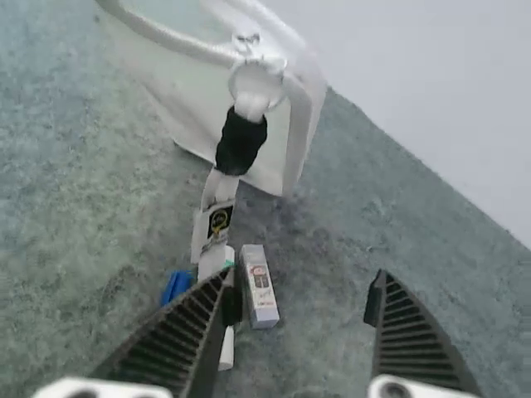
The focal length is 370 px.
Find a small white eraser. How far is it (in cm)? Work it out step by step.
Position in the image: (264, 315)
Edges: (252, 245), (266, 327)
Apparent size = √((266 - 252)² + (327 - 245)²) = 83 px
True size ≈ 5.9 cm
Depth = focal length × true size / apparent size = 370 × 5.9 / 83 = 26.3 cm
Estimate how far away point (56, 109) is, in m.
0.325
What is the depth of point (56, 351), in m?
0.210
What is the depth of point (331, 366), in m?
0.246
